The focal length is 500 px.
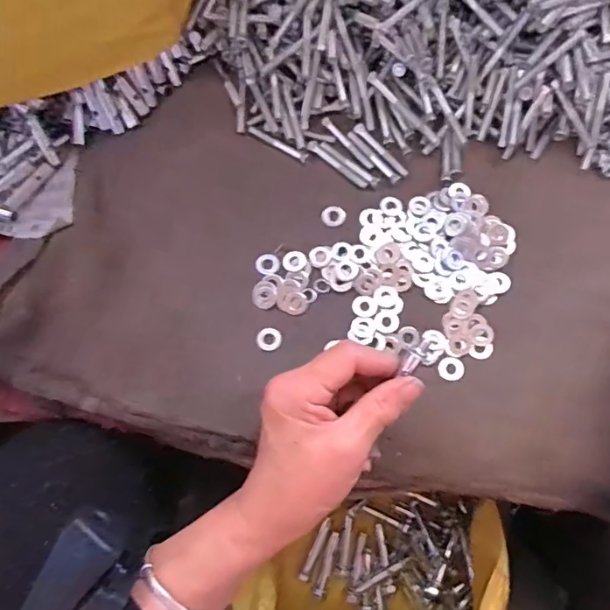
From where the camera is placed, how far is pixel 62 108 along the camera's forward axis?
417 mm

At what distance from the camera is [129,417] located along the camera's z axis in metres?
0.350

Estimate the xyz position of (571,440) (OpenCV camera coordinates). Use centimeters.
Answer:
(17.5, 8.9, 30.9)

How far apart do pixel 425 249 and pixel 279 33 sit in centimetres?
20.3

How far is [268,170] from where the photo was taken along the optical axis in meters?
0.399

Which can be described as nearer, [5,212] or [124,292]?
[124,292]

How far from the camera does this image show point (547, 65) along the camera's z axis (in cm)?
36.7

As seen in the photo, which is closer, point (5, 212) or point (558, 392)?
point (558, 392)

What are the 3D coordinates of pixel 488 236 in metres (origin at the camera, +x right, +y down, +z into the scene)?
(0.139, -0.051, 0.367)

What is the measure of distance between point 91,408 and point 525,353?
11.90 inches

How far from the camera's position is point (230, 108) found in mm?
420

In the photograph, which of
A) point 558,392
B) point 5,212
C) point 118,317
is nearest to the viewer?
point 558,392

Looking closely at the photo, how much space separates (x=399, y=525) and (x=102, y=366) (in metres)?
0.284

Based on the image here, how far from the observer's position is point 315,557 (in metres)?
0.432

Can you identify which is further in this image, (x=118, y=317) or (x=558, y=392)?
(x=118, y=317)

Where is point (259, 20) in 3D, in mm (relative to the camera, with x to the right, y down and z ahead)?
(-34, -223, 407)

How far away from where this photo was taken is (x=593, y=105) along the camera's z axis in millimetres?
369

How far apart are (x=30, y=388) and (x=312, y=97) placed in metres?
0.299

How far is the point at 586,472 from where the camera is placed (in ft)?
0.980

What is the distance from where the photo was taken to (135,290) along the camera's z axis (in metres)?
0.371

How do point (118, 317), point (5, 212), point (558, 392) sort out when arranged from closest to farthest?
point (558, 392), point (118, 317), point (5, 212)

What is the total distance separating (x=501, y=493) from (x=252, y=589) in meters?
0.225

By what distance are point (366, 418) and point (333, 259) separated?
14.2cm
